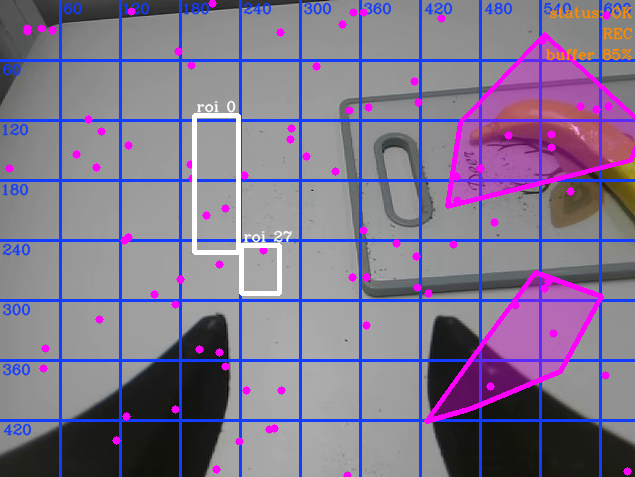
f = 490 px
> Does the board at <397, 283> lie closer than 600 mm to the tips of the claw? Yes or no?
yes
